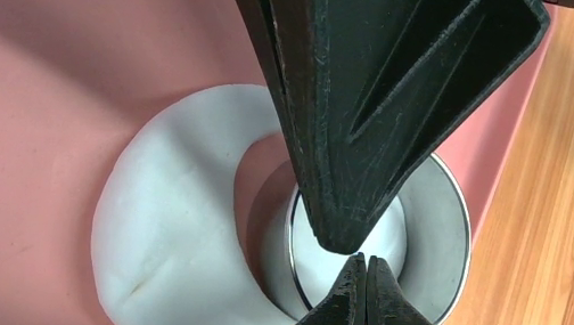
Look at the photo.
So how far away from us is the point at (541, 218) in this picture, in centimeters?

Approximately 23.8 cm.

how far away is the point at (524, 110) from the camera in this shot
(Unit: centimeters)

That's 23.2 cm.

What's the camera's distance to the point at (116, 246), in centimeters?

13.1 cm or so.

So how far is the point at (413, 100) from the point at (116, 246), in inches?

Roughly 3.3 in in a straight line.

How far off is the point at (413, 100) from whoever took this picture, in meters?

0.118 m or so.

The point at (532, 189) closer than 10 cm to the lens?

No

